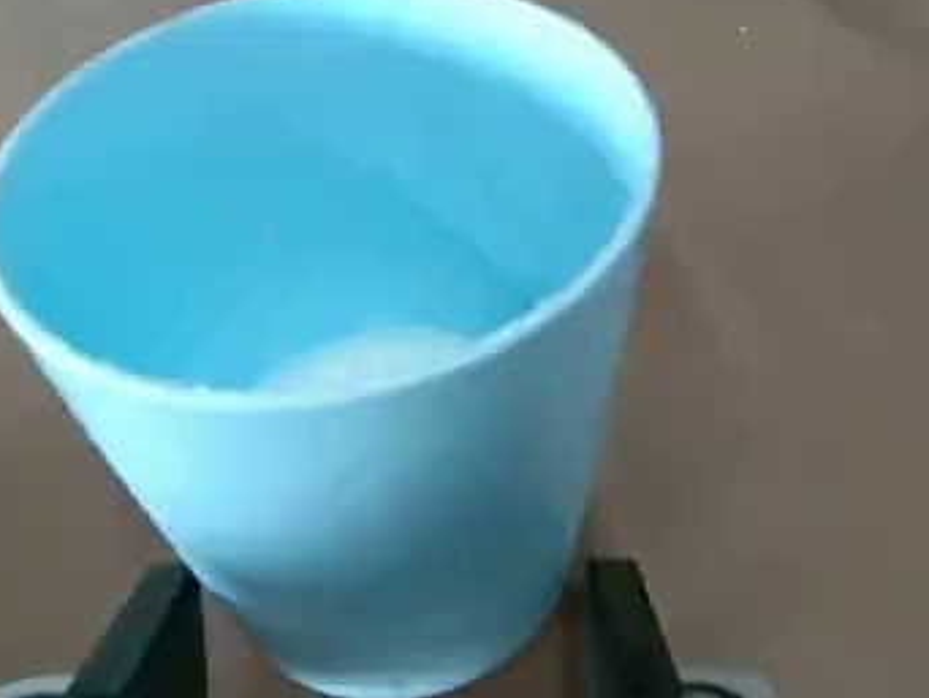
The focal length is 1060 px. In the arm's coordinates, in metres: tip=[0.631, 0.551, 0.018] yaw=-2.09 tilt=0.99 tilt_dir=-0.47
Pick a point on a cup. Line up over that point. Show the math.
Cup: at (321, 359)
Going straight down, the gripper lands at: (407, 633)
Offset right in the image: about -0.013 m
Offset up in the image: about 0.037 m
Image right, in the arm's axes = (cos(yaw), sin(yaw)) = (cos(-2.09), sin(-2.09)) = (-0.496, -0.868)
Image up, in the arm's axes = (-sin(yaw), cos(yaw)) = (0.868, -0.496)
Move = offset right * image right + offset up * image up = -0.013 * (-0.496, -0.868) + 0.037 * (0.868, -0.496) = (0.039, -0.007) m
New position = tip + move = (0.631, 0.551) + (0.039, -0.007) = (0.670, 0.544) m
Distance to move = sqrt(0.039^2 + (-0.007)^2) = 0.040 m
Lined up before moving (within 0.02 m)? 0.040 >= 0.02, so no
